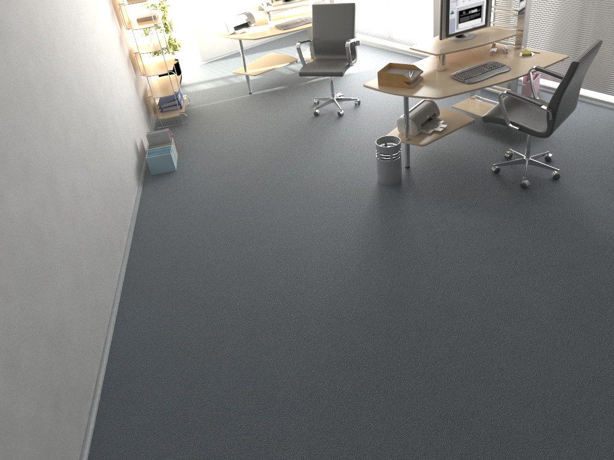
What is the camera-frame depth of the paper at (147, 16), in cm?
586.8
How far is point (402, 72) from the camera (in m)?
4.43
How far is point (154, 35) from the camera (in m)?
5.85
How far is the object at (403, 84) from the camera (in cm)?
445.5
